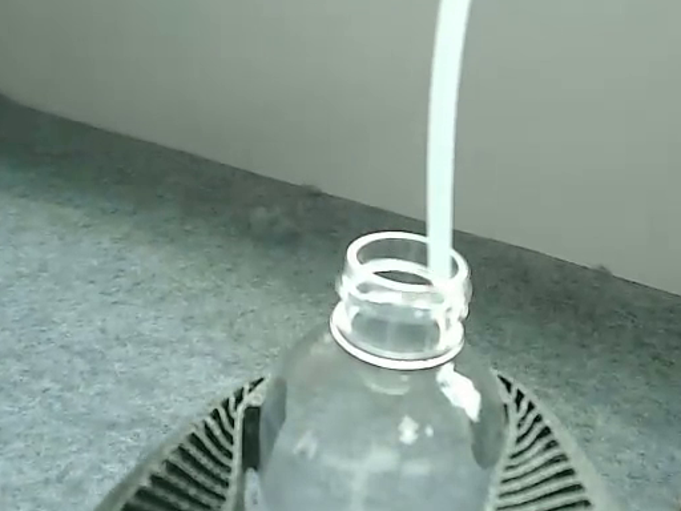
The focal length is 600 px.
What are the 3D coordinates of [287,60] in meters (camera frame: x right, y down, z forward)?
(-0.042, -0.157, 0.491)

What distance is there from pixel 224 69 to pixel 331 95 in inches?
4.05

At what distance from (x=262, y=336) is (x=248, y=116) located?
25.1cm

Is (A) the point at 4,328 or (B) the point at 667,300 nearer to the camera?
(A) the point at 4,328

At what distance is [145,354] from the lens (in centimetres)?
32.6

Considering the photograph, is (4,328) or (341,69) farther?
(341,69)

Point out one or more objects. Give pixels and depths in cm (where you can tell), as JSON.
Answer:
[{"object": "clear bottle", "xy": [382, 431]}, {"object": "pale wall", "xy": [190, 44], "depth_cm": 52.5}]

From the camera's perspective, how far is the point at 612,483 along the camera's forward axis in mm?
273

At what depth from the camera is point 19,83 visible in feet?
2.106

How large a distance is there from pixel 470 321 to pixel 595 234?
13.6 cm

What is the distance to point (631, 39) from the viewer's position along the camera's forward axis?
37.8 centimetres

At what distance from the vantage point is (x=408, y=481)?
9.2 cm

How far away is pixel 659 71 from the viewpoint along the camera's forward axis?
378 millimetres

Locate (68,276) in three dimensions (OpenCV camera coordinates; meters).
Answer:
(-0.171, 0.013, 0.385)

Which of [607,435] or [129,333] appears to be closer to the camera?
[607,435]

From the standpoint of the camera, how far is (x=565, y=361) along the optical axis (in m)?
0.350

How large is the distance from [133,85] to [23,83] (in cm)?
15.1

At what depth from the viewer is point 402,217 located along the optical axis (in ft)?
1.631
